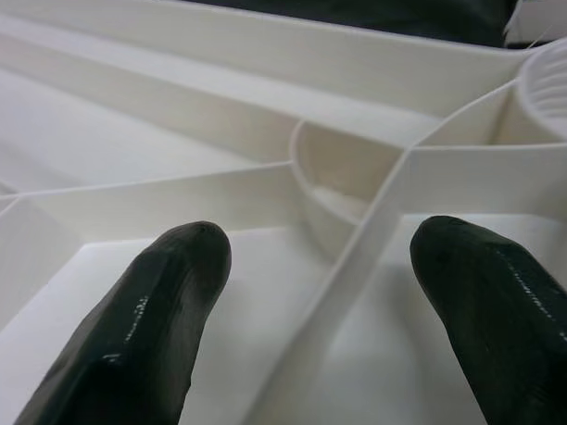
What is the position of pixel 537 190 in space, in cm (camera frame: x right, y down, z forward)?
(7.7, -0.7, 11.3)

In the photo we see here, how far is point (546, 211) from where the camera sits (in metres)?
0.115

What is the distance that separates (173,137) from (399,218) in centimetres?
13.9

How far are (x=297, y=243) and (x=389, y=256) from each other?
0.107ft

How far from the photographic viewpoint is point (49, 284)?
15.6 cm

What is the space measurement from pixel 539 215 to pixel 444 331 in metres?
0.049

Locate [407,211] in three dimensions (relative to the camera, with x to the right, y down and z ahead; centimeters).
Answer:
(4.0, 0.0, 12.2)

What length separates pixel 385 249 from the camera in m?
0.117

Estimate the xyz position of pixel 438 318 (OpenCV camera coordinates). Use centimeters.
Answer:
(4.4, 3.0, 10.6)

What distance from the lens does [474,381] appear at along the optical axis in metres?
0.074

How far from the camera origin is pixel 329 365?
0.102 m

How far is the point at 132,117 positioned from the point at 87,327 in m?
0.194

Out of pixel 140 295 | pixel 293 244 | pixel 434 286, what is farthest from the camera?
pixel 293 244

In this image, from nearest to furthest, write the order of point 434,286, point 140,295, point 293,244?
point 140,295, point 434,286, point 293,244

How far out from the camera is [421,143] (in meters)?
0.127

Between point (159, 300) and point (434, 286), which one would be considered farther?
point (434, 286)

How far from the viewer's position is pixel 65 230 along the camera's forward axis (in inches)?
6.38

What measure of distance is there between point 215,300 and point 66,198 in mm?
97

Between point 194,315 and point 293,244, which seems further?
point 293,244

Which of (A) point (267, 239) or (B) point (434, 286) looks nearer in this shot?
(B) point (434, 286)

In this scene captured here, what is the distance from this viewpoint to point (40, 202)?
0.156m

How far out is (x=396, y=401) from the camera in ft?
0.308
